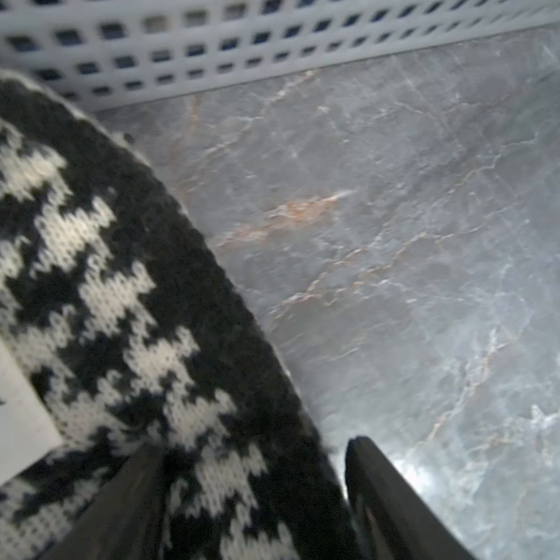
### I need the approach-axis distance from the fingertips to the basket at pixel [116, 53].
Approx. 5.0 centimeters

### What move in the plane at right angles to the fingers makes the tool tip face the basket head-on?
Left: 4.0 centimeters, up: 10.1 centimeters

